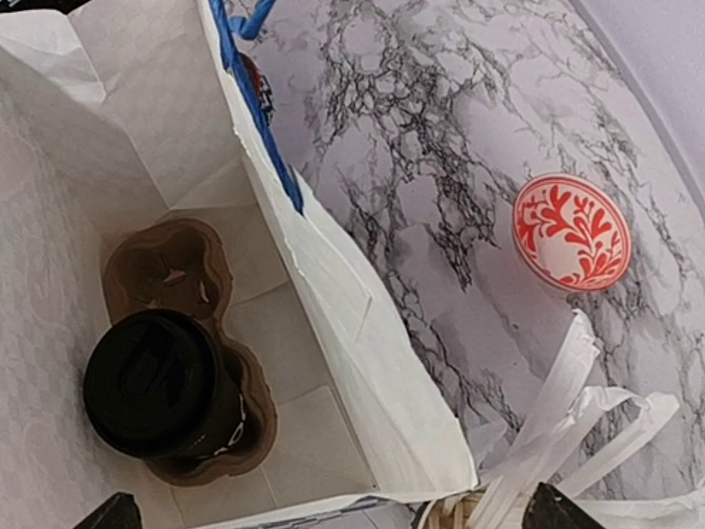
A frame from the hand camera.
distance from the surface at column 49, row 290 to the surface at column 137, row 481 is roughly 0.148 m
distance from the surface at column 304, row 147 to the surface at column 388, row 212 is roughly 0.114 m
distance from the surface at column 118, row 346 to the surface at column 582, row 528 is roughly 0.253 m
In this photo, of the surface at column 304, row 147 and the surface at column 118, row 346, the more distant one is the surface at column 304, row 147.
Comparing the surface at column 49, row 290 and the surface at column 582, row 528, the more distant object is the surface at column 49, row 290.
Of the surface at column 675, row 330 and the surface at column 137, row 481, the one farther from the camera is the surface at column 675, row 330.
